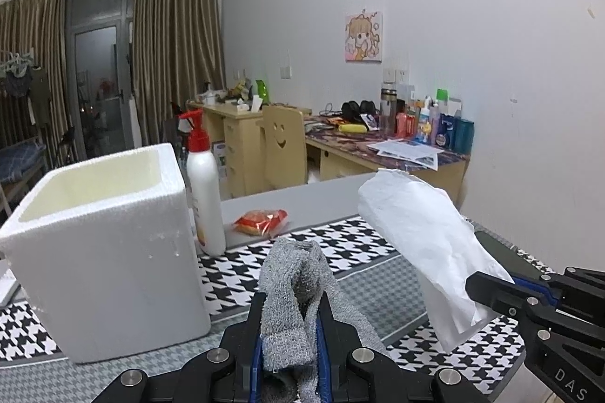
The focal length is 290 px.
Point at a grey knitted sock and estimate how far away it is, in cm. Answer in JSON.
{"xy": [293, 284], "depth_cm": 11.0}
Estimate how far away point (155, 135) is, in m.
3.23
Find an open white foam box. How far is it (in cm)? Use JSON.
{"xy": [110, 246], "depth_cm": 18.4}
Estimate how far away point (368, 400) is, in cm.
6.4
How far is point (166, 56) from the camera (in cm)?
287.7
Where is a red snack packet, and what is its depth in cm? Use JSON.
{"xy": [261, 221], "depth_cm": 43.8}
